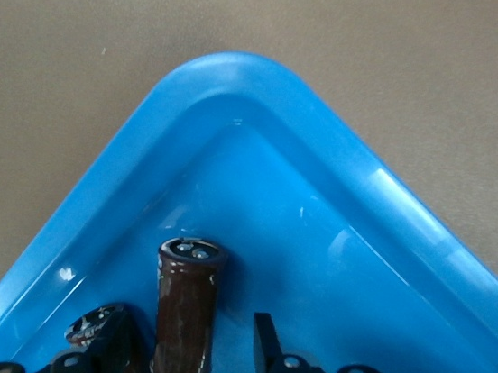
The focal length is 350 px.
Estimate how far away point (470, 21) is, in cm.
12.6
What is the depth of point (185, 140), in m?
0.138
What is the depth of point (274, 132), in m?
0.136
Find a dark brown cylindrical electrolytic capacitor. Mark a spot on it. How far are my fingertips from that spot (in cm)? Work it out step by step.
Where the fingertips would meet: pixel (190, 341), depth ≈ 16.4 cm
Dark brown cylindrical electrolytic capacitor: pixel (192, 263), depth ≈ 13.5 cm
Forward = object depth − fingertip depth = 13.5 − 16.4 = -2.9 cm
Right of the fingertips ≈ 0.3 cm
Down from the fingertips ≈ -4.1 cm
Straight-line distance = √(forward² + right² + down²) = √((-2.9)² + 0.3² + (-4.1)²) = 5.0 cm
